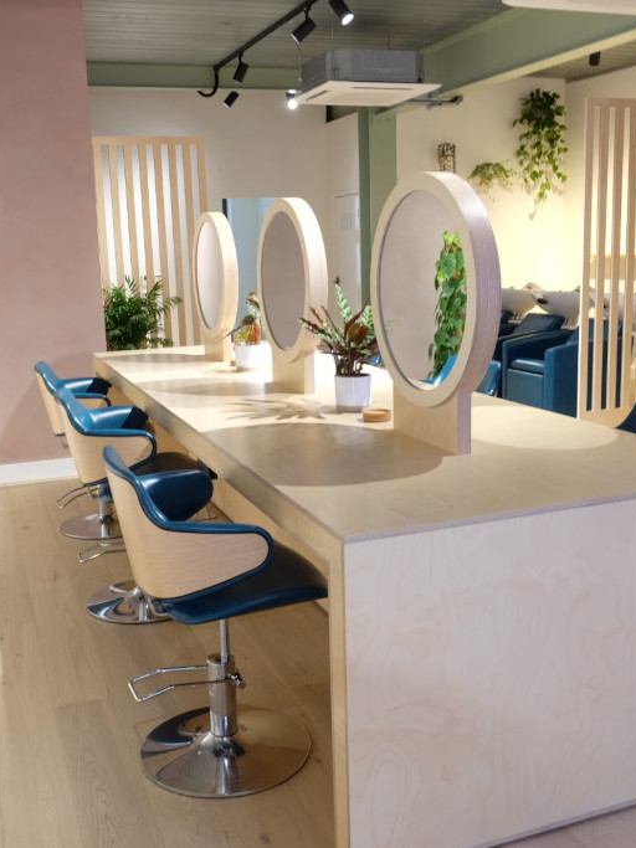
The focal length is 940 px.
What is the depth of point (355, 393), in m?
3.238
